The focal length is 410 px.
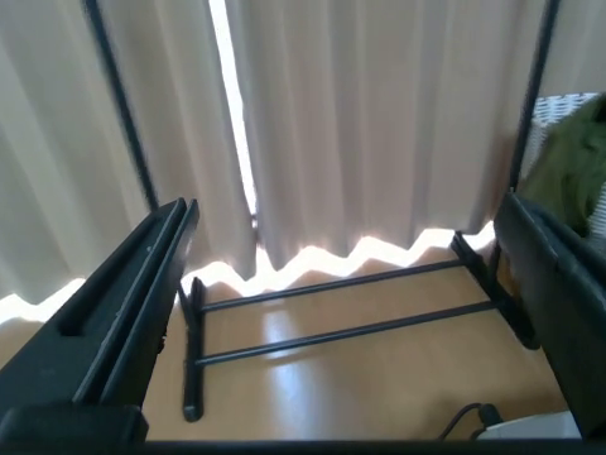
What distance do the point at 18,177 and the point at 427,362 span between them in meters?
0.991

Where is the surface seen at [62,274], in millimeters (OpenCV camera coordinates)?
(-636, 125, 1099)

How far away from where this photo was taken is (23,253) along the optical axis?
40.20 inches

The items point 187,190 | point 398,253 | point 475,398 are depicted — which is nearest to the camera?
point 475,398

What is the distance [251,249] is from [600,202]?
29.67 inches

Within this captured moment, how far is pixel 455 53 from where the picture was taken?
0.888m

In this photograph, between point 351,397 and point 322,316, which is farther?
point 322,316

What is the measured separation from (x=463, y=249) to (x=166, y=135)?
82.2 centimetres

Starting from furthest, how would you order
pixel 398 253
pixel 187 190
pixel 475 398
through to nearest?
1. pixel 398 253
2. pixel 187 190
3. pixel 475 398

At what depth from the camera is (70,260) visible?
3.530 feet

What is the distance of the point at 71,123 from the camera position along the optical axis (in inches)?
33.85

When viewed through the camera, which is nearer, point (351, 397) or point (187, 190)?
point (351, 397)

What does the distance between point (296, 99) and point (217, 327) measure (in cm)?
56.7

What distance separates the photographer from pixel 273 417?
0.812m

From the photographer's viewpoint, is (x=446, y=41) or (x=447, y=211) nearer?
(x=446, y=41)

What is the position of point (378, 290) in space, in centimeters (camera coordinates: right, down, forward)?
(19.5, 16.1, 105.9)

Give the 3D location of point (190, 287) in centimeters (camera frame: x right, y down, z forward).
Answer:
(-30.0, 15.9, 110.3)

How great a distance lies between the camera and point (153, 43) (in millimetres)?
811

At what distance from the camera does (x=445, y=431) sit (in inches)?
29.62

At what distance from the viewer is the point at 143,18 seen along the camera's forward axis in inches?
30.68

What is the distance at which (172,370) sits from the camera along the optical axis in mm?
918

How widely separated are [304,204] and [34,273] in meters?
0.712

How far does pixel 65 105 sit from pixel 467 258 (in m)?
1.019
